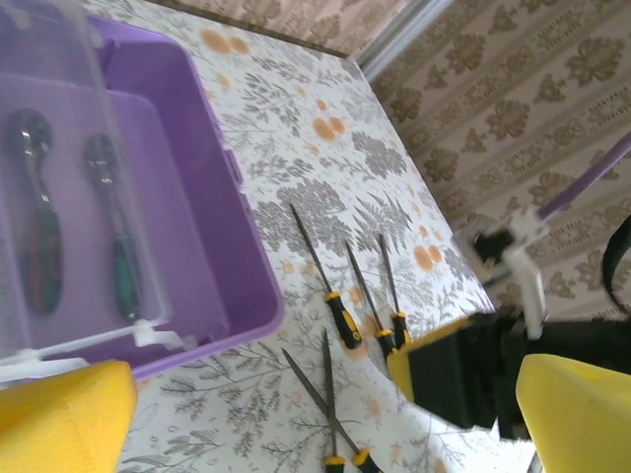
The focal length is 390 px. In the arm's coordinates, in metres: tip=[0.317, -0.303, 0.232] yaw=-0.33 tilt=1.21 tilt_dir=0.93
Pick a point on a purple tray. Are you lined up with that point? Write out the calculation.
Purple tray: at (213, 265)
Going straight down, the gripper lands at: (104, 464)
Error right in the picture ~ 0.036 m
Error up in the picture ~ 0.145 m
Picture right, in the arm's axes = (cos(yaw), sin(yaw)) = (cos(-0.33), sin(-0.33)) = (0.946, -0.324)
Picture up, in the arm's axes = (-sin(yaw), cos(yaw)) = (0.324, 0.946)
Move = error right * picture right + error up * picture up = 0.036 * (0.946, -0.324) + 0.145 * (0.324, 0.946) = (0.081, 0.126) m
Target = tip + move = (0.317, -0.303) + (0.081, 0.126) = (0.398, -0.177) m
Distance to move = sqrt(0.081**2 + 0.126**2) = 0.150 m
Lined up (within 0.02 m)? 0.150 >= 0.02, so no
